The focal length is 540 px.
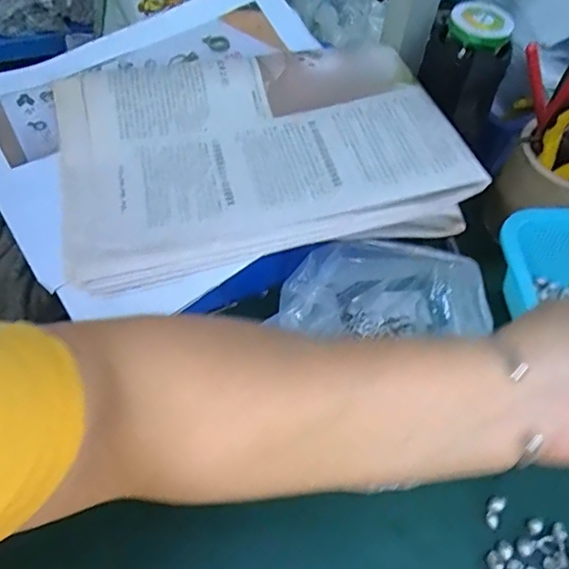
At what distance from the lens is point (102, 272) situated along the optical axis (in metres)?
0.339

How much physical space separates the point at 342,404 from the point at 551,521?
240 mm

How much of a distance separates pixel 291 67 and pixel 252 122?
7.1 centimetres

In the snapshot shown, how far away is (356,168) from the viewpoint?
386 mm

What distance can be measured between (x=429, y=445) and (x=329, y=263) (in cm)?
19.3

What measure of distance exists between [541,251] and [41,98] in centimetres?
42.5

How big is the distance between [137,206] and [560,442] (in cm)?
28.6

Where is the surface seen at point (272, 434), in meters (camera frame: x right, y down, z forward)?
(-0.005, 0.063, 0.229)

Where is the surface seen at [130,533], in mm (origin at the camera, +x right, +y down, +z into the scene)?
(-95, 155, 338)

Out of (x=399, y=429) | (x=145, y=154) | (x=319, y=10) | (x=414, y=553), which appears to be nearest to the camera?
(x=399, y=429)

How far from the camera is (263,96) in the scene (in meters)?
0.433

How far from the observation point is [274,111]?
427mm

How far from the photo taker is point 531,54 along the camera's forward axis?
0.398 m

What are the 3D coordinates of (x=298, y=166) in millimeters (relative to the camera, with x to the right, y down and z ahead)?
(10, -84, 389)

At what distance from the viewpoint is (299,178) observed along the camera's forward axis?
1.255 ft

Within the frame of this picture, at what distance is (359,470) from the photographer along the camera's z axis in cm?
23.6

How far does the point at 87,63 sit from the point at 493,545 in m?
0.474

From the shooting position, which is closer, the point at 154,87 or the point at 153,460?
the point at 153,460

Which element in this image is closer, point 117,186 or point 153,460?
point 153,460

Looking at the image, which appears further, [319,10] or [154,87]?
[319,10]

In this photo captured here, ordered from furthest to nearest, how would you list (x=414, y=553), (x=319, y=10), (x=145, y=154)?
(x=319, y=10) > (x=145, y=154) > (x=414, y=553)

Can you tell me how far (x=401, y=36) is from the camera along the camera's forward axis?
46.3cm

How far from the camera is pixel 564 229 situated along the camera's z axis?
17.51 inches
